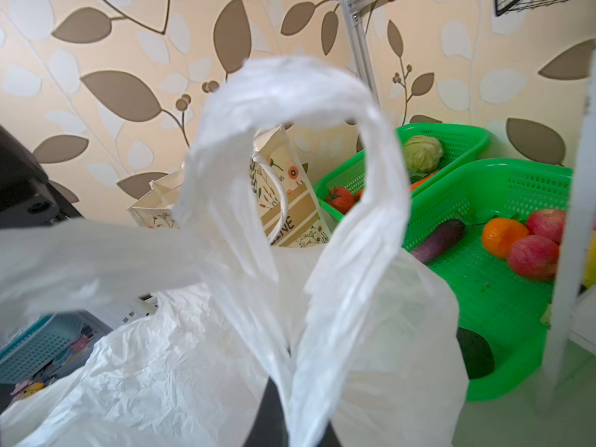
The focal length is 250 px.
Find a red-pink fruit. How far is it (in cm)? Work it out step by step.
Pixel: (534, 252)
Opposite edges: (528, 278), (538, 235)
Size in pixels = sqrt((538 - 528)**2 + (278 - 235)**2) = 44 px
Physical size ~ 5.9 cm
Depth = focal length * physical size / size in pixels = 250 * 5.9 / 44 = 33.5 cm
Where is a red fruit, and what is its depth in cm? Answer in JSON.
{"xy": [544, 224], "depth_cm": 37.3}
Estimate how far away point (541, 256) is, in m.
0.338
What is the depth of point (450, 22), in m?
0.504
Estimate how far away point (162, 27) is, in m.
0.562
